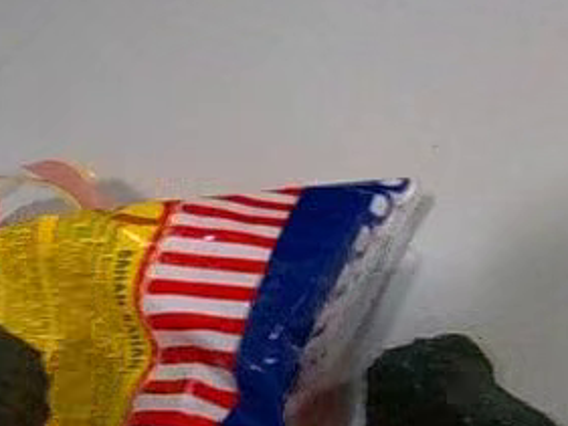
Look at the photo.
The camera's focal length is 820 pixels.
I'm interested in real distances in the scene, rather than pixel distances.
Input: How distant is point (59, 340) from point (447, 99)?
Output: 0.070 m
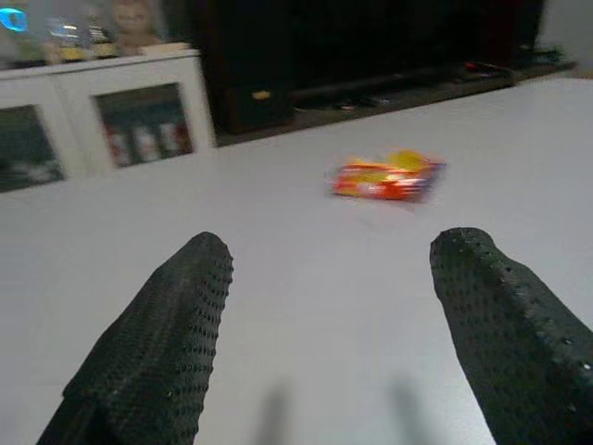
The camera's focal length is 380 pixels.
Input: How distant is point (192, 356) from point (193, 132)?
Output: 1.141 m
